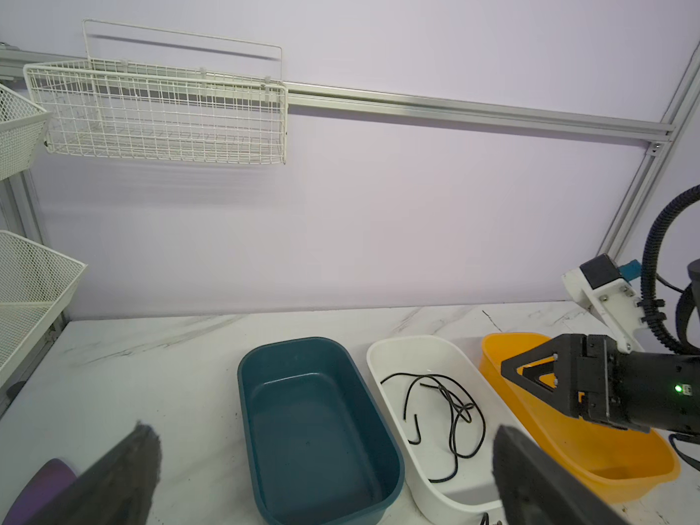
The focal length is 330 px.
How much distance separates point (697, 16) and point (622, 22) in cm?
15.6

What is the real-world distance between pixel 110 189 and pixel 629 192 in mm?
1058

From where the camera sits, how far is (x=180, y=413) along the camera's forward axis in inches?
17.82

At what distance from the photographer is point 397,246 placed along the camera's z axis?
0.708 metres

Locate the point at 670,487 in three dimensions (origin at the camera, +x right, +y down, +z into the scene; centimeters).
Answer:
(42.6, 28.0, 48.1)

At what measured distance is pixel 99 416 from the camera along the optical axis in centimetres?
43.2

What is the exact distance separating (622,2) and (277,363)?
31.67 inches

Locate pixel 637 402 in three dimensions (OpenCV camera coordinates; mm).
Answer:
(227, 104, 283)

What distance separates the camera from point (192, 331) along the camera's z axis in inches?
23.27

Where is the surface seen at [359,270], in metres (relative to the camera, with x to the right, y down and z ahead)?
(0.017, 0.015, 0.712)

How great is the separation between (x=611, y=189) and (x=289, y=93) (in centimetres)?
73.2

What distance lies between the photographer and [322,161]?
591mm

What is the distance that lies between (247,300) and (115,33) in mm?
453

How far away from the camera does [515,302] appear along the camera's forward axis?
869 mm

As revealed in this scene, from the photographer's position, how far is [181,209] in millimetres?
569

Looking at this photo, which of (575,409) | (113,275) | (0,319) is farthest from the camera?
(113,275)

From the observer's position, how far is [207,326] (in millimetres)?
607

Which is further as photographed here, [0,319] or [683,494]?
[683,494]

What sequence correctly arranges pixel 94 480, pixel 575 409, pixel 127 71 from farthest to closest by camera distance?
pixel 127 71
pixel 575 409
pixel 94 480

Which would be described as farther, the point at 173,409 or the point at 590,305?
the point at 173,409

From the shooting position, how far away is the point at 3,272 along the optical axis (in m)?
0.371

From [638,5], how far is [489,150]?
0.317 m

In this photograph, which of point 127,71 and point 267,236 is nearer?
point 127,71
